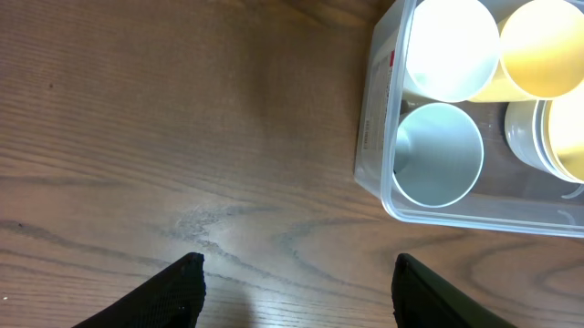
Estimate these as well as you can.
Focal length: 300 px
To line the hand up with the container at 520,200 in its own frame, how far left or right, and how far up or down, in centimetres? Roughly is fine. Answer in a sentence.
The in-plane displacement from the gripper axis to the container at 520,200 amounts to 25cm right and 11cm down.
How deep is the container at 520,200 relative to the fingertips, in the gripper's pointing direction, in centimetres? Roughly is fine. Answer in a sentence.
Counting only the direction the gripper points, the container at 520,200 is ahead of the jaw tips by 21cm.
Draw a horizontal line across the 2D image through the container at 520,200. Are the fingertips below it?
Yes.
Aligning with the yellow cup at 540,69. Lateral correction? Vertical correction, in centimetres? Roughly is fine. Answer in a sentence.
The end effector points straight at the yellow cup at 540,69 after shifting 20cm right and 4cm up.
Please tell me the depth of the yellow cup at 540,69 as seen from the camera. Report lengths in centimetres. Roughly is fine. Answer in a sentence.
The estimated depth of the yellow cup at 540,69 from the camera is 24cm.
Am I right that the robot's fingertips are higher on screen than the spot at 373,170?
No.
